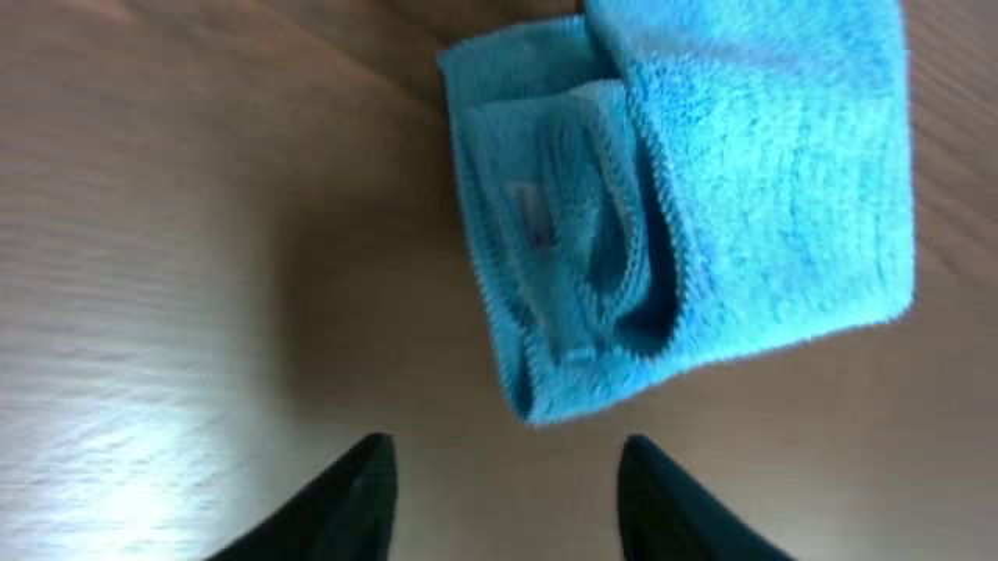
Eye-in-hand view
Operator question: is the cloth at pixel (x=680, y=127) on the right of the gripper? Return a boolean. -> true
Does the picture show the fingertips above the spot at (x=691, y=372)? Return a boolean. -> False.
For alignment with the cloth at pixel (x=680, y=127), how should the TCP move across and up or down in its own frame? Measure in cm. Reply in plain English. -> The in-plane displacement from the gripper axis to the cloth at pixel (x=680, y=127) amounts to 4.7 centimeters right and 5.1 centimeters up.
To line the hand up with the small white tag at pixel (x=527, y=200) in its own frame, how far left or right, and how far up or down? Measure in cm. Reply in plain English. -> The sideways and vertical offset from the gripper's axis to the small white tag at pixel (x=527, y=200) is 0.7 centimeters right and 3.2 centimeters up.
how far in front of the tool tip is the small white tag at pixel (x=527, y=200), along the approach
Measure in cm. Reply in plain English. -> Ignoring sideways offset, the small white tag at pixel (x=527, y=200) is ahead of the fingertips along the gripper's pointing direction by 6.0 centimeters.
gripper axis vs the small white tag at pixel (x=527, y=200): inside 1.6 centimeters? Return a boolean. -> false
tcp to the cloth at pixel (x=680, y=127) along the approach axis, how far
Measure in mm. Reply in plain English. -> The approach-axis offset between the TCP and the cloth at pixel (x=680, y=127) is 65 millimeters.
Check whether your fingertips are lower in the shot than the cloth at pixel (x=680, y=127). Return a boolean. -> True.
